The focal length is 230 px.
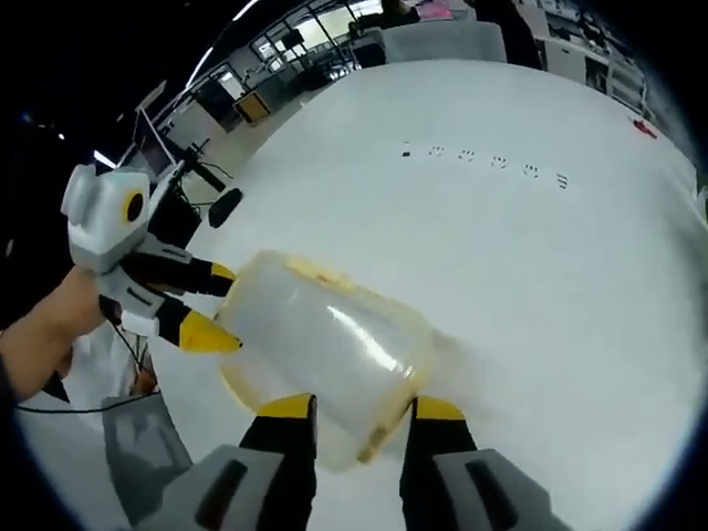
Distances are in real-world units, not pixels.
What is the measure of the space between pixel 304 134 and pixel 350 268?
1.355ft

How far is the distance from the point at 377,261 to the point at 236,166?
3476mm

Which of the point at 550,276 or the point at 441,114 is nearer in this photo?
the point at 550,276

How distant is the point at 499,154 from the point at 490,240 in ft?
0.458

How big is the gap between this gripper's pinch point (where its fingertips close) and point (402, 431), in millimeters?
78

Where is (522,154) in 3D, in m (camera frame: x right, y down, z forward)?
(0.212, -0.163, 0.205)

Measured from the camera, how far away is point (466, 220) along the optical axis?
0.206 meters

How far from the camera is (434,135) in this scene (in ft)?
0.913

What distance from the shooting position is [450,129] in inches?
10.66

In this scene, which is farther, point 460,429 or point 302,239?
point 302,239

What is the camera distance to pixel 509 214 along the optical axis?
0.617ft

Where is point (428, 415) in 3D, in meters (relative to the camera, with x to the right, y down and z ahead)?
(0.031, 0.057, 0.084)

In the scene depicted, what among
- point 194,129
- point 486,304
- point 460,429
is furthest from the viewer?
point 194,129

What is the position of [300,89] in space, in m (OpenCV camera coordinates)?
(-1.104, -3.837, 3.314)

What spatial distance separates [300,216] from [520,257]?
27.9 cm

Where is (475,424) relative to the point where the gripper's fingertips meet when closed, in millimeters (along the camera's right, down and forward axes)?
(80, 53, 9)

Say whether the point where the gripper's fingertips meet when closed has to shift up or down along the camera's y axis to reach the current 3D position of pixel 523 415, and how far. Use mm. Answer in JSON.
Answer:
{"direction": "down", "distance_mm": 46}

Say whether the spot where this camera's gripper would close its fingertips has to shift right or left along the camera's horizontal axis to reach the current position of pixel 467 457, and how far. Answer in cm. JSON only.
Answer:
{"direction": "right", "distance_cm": 2.3}

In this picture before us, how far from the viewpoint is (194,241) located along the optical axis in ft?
1.616

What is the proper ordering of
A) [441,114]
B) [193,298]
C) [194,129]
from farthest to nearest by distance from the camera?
[194,129]
[193,298]
[441,114]

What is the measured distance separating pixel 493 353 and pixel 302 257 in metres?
0.231

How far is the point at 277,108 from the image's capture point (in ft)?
11.292

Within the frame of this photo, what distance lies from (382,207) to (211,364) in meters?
0.326

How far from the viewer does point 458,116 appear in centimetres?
28.0

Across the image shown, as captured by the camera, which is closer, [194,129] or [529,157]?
[529,157]

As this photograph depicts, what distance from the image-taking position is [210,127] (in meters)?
3.602

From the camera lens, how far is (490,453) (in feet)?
0.161
